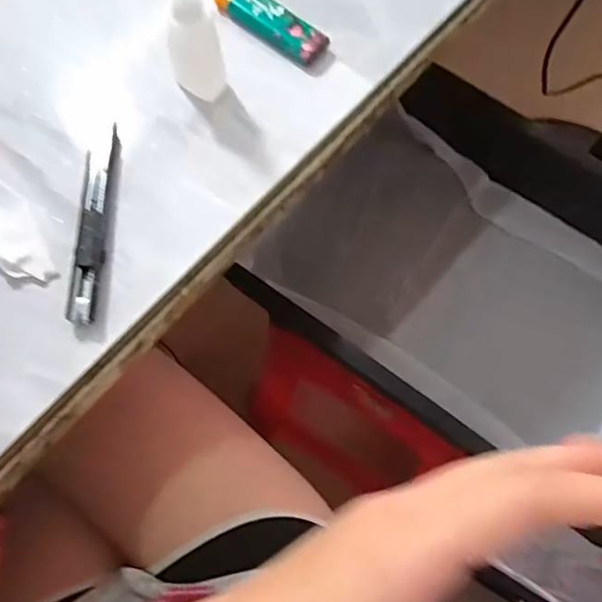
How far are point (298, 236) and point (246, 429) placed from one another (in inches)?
9.33

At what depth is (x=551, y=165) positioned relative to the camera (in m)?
0.611

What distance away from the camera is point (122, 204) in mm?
337

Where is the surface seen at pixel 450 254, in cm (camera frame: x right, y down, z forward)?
(16.0, -4.7, 63.0)

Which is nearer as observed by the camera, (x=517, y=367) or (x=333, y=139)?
(x=333, y=139)

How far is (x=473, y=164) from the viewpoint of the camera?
0.658 meters

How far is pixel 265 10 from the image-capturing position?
1.248 ft

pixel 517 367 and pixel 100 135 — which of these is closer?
pixel 100 135

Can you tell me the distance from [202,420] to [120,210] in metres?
0.172

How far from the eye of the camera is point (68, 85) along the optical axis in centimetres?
37.3

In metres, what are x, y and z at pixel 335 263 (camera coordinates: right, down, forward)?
(0.036, -0.037, 0.616)

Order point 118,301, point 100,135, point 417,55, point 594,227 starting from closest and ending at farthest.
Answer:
1. point 118,301
2. point 100,135
3. point 417,55
4. point 594,227

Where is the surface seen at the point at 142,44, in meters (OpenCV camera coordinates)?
(-0.103, -0.162, 0.385)

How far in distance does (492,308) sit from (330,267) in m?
0.184

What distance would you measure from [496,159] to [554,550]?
55.6cm

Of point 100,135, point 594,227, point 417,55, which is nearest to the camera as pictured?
point 100,135

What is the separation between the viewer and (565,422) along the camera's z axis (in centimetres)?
58.8

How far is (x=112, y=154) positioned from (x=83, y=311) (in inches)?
4.07

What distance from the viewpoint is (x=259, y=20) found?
378mm

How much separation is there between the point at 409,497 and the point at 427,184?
54.2 cm

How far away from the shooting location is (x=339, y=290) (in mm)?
604

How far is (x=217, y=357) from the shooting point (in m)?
1.136

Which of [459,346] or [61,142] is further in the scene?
[459,346]
